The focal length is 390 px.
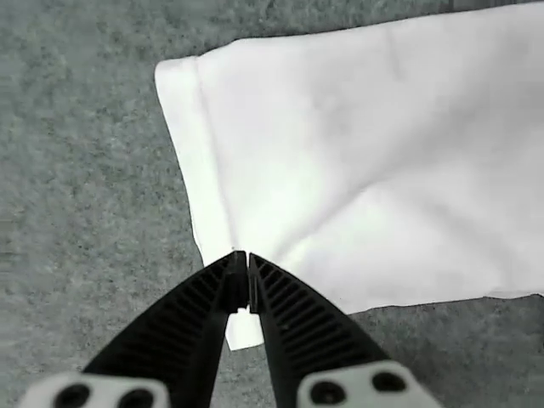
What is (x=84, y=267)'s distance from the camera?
21.6 cm

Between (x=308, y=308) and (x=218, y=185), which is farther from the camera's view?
(x=218, y=185)

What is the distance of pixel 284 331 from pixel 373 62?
13.4cm

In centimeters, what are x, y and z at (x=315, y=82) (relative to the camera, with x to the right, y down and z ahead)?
(2.5, -5.4, 18.0)

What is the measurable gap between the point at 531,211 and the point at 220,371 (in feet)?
0.638

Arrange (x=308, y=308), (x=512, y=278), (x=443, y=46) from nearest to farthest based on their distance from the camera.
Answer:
(x=308, y=308) → (x=443, y=46) → (x=512, y=278)

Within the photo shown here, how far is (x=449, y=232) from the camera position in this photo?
202 millimetres

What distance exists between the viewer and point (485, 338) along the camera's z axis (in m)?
0.223

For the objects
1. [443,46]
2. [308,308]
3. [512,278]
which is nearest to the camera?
[308,308]

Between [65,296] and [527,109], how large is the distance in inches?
10.25

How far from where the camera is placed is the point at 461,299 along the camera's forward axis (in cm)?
21.4

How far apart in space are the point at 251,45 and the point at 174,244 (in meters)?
0.109

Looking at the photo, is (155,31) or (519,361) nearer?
(155,31)

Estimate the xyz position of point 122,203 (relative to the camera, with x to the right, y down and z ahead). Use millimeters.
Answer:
(-73, 2, 203)

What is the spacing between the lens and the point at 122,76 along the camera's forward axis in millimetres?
183

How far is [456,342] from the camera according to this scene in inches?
8.86

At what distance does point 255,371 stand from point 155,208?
11.7 cm

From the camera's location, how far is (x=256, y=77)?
0.181 meters

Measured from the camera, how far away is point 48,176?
0.200 meters

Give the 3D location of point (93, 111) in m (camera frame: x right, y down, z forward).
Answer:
(-0.082, -0.043, 0.188)

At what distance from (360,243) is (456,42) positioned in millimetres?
105

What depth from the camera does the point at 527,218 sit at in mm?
199

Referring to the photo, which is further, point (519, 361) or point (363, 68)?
point (519, 361)
